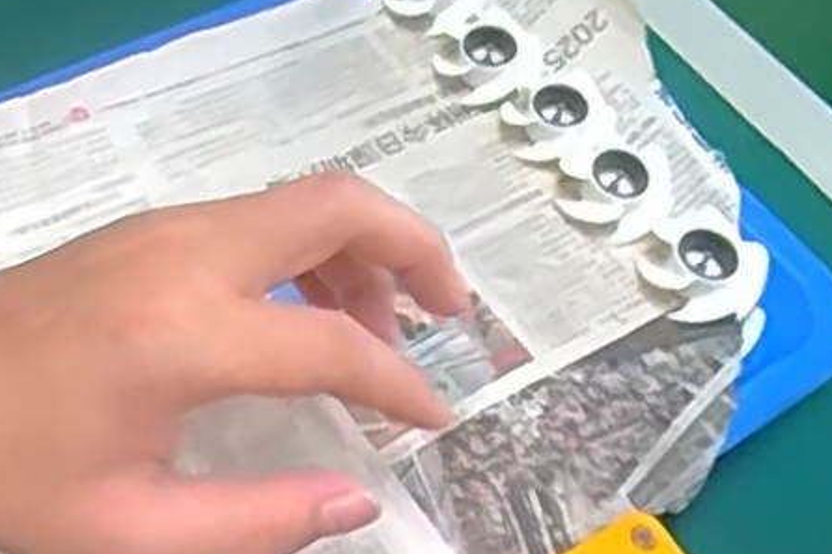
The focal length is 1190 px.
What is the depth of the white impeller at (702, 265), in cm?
44.0
